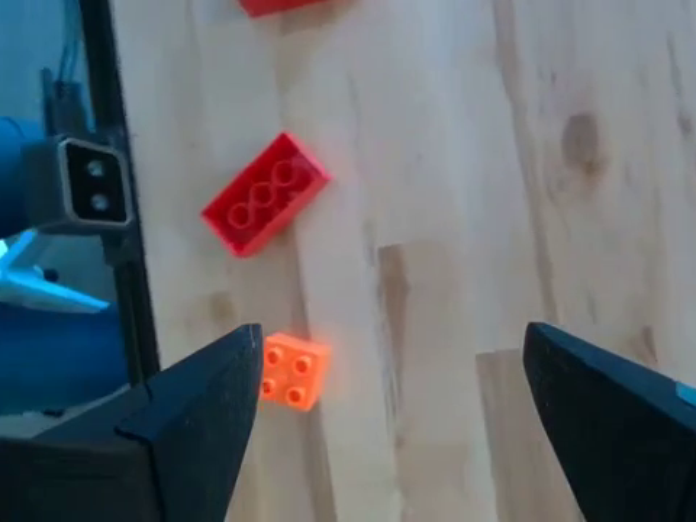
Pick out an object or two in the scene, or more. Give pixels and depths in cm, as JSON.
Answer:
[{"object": "red block", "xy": [267, 192], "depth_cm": 24.9}, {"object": "small orange block", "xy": [292, 371], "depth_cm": 24.5}]

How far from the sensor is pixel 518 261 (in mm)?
241

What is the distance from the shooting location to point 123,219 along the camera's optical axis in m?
0.263

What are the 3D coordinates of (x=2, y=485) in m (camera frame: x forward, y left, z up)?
(0.037, 0.027, -0.018)

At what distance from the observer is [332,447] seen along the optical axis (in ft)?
0.855

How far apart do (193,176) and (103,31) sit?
0.348 feet

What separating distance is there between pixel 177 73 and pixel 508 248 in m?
0.212

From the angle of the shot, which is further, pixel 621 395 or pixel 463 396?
pixel 463 396

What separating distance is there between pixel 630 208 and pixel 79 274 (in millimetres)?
1172

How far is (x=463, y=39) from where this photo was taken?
24.5 cm

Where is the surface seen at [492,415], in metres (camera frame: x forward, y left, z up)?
(0.245, -0.076, -0.081)

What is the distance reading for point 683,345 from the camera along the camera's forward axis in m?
0.227

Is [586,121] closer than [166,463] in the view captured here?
No

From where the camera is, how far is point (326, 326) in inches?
10.24

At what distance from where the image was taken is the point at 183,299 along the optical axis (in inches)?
10.86

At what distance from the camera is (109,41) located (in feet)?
0.925

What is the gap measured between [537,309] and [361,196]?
0.358ft
